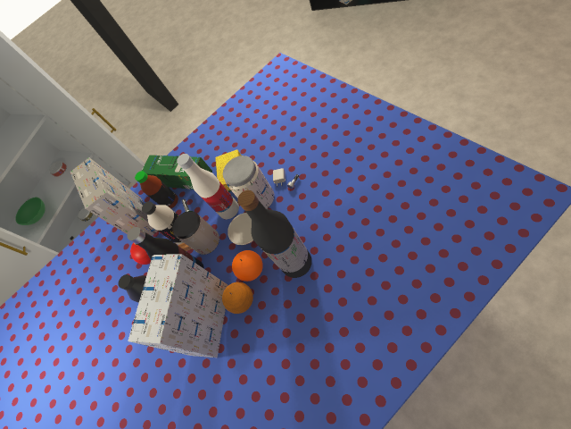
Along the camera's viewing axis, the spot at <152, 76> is 214 centimeters out.
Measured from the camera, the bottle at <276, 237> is 63 centimeters away.
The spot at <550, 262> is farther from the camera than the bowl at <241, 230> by 37 centimeters.
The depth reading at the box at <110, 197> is 83 centimeters.
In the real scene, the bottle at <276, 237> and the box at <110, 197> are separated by 46 centimeters, point to point.
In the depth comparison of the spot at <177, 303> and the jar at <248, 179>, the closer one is the spot at <177, 303>.
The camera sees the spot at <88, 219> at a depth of 207 centimeters.
